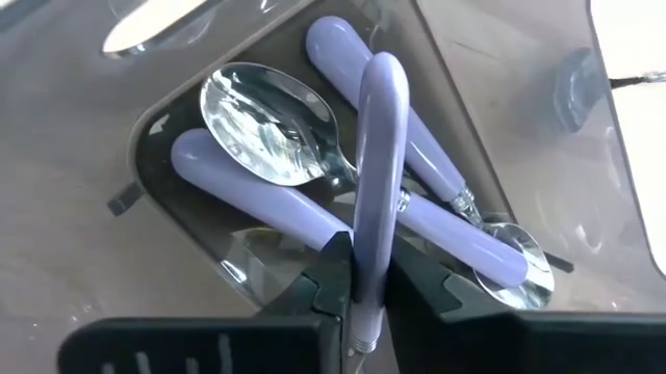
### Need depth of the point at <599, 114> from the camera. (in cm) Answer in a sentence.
Measured from the camera, the point at <599, 114> is 17.9 cm away.

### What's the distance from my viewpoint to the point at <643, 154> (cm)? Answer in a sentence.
The point at <643, 154> has a depth from the camera of 19.8 cm.

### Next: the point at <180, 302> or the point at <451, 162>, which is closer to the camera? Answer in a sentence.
In the depth comparison of the point at <180, 302> and the point at <451, 162>, the closer one is the point at <180, 302>.

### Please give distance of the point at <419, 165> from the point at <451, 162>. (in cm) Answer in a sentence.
The vector from the point at <419, 165> to the point at <451, 162> has a length of 1.9 cm.

